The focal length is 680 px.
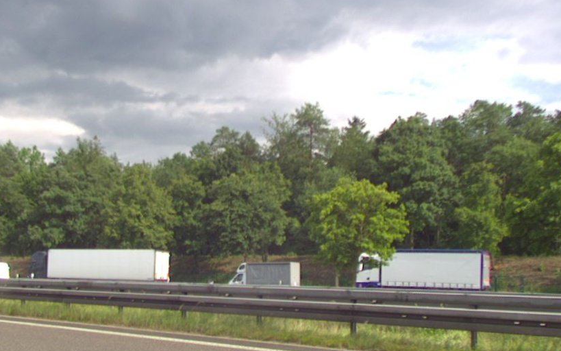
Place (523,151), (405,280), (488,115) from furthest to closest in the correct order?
1. (488,115)
2. (523,151)
3. (405,280)

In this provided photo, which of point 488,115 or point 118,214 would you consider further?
point 488,115

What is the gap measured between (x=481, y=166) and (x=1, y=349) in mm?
62033

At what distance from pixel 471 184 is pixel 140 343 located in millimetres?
59976

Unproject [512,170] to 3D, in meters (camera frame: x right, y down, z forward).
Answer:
(22.68, -0.23, 72.85)

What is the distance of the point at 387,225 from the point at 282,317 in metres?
33.5

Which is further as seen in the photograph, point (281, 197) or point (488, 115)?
point (488, 115)

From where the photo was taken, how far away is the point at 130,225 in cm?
7073

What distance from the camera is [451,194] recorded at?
227 feet

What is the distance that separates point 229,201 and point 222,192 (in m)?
2.74

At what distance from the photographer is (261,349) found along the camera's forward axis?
11875 mm

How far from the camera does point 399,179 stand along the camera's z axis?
223 ft

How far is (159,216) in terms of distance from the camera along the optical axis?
73.2m

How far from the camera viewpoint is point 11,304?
17.7m

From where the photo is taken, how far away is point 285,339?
11.7 metres

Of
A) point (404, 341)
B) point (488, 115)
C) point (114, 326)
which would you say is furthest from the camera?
point (488, 115)

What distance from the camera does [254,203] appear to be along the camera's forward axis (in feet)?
230

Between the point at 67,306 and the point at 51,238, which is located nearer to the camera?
the point at 67,306

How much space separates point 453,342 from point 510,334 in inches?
52.1

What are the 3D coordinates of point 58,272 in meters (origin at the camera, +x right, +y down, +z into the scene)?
(-23.13, 9.71, 68.45)

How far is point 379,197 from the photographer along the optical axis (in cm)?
4482

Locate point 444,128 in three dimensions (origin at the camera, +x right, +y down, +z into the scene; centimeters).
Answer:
(1855, -508, 8444)

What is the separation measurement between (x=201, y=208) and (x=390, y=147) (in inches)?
846
